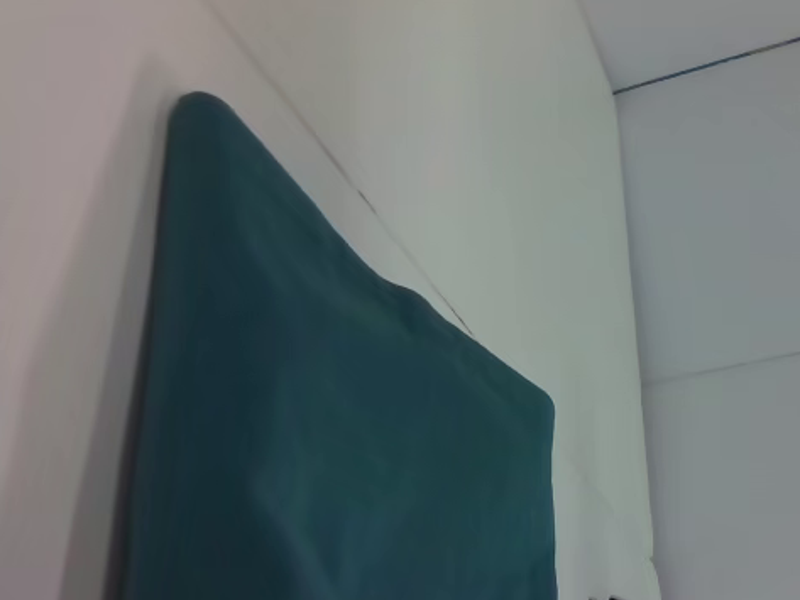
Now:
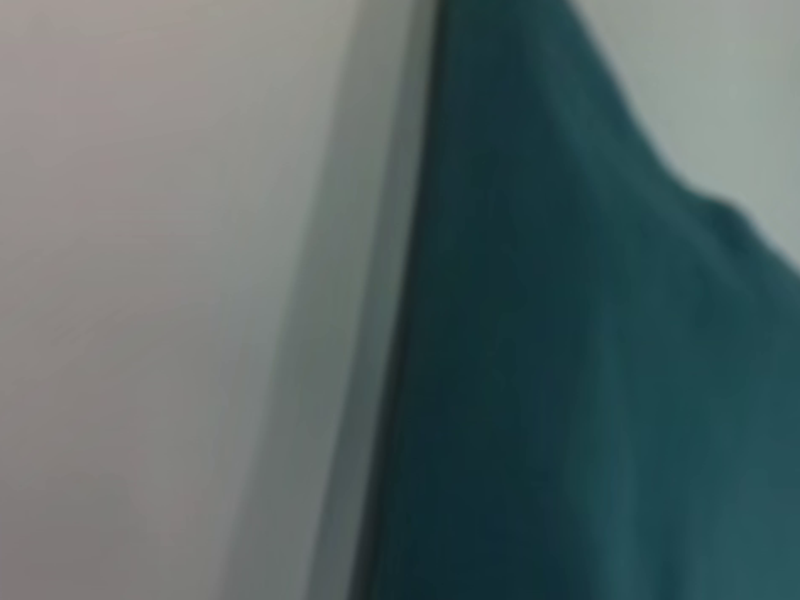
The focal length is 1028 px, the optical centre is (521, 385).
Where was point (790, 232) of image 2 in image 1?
[509, 286]
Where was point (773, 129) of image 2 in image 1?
[490, 204]
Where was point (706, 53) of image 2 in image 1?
[421, 161]
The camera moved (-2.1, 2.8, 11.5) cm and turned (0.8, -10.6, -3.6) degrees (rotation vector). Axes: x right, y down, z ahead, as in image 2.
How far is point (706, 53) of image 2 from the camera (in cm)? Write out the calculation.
In image 1: (421, 161)
Lens distortion: small
Without the rotation = (421, 161) rotated by (-0.8, 10.6, 3.6) degrees = (625, 176)
Disparity in y = 176 - 53 = 123 px
Pixels from centre = 176 - 385 = -209 px
Depth = (focal length * move down - pixels from centre * move ahead) / disparity = (1028 * 2.8 - (-209) * 11.5) / 123 = (2878.4 - (-2403.5)) / 123 = 5281.9 / 123 = 42.9 cm
